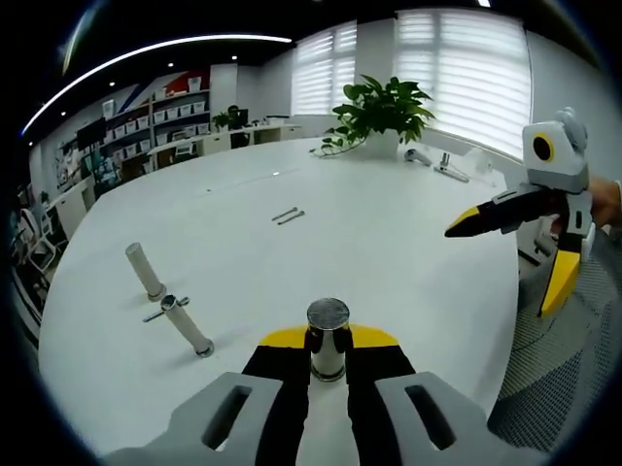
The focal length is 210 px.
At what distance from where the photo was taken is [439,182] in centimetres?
57.4

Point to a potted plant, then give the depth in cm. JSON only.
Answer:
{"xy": [379, 108], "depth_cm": 64.8}

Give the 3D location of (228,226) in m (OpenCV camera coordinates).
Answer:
(-0.147, -0.016, 0.292)

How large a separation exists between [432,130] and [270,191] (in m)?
2.323

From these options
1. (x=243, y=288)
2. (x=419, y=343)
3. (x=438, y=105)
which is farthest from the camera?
(x=438, y=105)

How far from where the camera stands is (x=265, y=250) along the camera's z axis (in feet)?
0.814

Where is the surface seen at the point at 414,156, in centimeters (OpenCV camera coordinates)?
(38.3, -34.4, 77.5)

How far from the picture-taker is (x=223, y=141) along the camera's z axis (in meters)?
2.371

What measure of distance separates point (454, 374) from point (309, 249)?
0.209m

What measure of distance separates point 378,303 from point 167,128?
207.18 inches

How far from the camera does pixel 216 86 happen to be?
3496 mm

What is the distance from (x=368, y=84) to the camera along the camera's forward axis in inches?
25.56

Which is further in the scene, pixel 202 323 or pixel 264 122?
pixel 264 122

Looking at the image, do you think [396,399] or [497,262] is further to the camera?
[497,262]

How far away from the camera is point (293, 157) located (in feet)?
2.292

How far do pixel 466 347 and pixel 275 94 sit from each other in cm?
530.5

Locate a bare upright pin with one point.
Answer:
(147,271)

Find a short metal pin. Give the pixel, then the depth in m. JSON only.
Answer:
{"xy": [329, 338], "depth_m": 0.090}

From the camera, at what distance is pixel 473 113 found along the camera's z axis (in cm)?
147.0

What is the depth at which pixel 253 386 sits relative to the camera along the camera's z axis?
5.1 centimetres
